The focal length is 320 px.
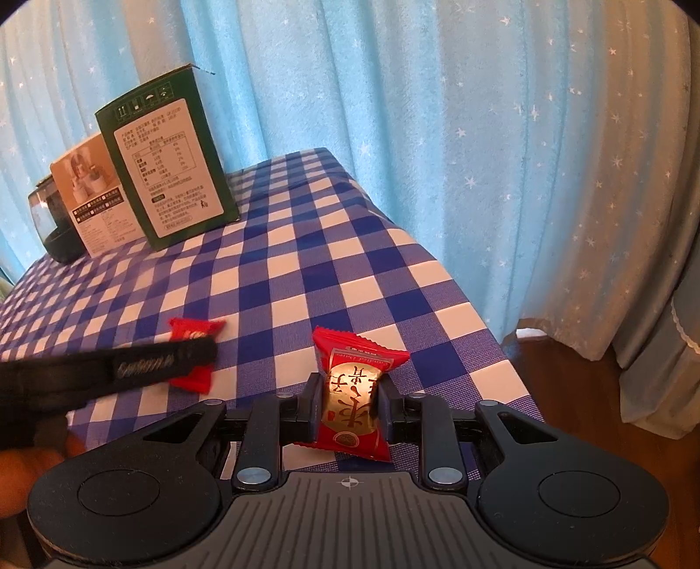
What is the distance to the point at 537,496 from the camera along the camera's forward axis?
46mm

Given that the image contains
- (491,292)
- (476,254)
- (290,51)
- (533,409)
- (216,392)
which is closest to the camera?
(533,409)

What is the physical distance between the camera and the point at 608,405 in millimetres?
824

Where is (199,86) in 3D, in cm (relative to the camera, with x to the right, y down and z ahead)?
(-16.9, -24.4, 28.0)

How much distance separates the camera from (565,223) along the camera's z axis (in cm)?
74.3

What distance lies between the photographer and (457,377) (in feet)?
0.60

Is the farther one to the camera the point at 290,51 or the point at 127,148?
the point at 290,51

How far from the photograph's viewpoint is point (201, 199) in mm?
355

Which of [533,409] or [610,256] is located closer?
[533,409]

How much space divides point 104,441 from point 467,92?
0.74m

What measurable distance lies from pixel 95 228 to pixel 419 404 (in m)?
0.55

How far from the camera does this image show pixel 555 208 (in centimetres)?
70.7

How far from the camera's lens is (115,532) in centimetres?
3.4

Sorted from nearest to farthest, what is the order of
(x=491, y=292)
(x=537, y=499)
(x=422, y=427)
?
(x=537, y=499) → (x=422, y=427) → (x=491, y=292)

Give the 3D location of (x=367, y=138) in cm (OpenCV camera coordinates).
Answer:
(3.9, -34.8, 63.1)

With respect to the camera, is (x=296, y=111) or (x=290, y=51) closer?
(x=290, y=51)

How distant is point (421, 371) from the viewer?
19.1 cm

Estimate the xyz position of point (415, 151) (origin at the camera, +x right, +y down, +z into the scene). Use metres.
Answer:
(0.139, -0.317, 0.622)

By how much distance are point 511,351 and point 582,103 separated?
84.5 cm

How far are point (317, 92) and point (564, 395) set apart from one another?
112.5 cm

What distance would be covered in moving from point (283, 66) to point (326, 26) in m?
0.11

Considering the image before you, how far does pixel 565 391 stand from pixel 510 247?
58.4 cm

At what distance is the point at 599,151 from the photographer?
23.10 inches
